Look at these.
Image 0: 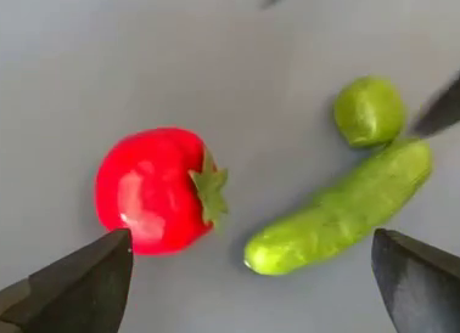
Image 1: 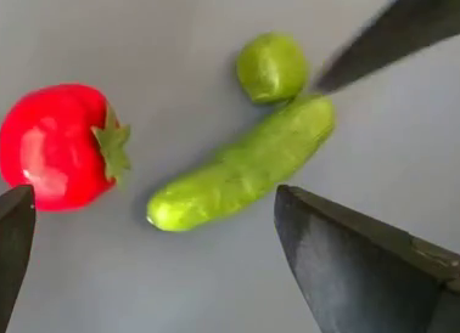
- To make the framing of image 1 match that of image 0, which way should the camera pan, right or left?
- Left.
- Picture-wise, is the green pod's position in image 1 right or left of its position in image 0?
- Left.
